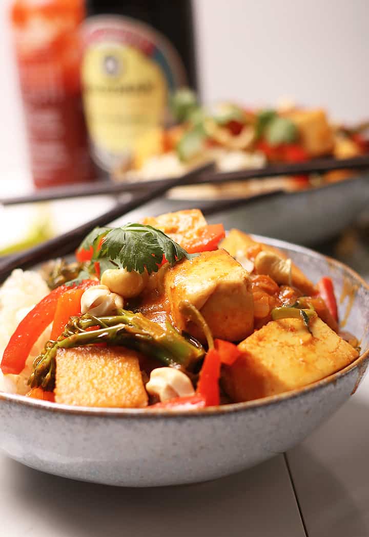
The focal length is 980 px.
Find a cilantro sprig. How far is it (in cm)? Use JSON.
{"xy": [132, 248], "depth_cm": 34.6}
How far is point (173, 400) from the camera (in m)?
0.310
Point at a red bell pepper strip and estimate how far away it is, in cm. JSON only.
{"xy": [182, 403], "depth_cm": 30.9}
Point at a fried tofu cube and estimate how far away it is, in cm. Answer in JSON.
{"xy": [285, 359], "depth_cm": 32.3}
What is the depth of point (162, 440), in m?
0.299
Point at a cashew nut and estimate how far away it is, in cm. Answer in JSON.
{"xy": [169, 384], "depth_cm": 31.2}
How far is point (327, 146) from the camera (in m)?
0.586
